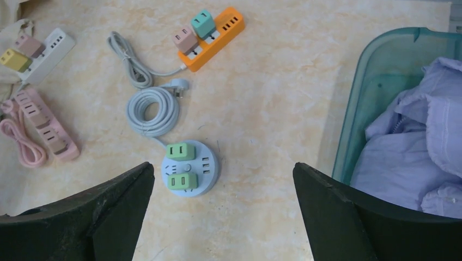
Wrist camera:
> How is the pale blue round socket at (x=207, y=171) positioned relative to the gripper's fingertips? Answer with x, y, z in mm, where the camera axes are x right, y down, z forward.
(-40, 53, 291)
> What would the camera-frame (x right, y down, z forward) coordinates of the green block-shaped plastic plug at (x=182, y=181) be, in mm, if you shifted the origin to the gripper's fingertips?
(-78, 63, 244)
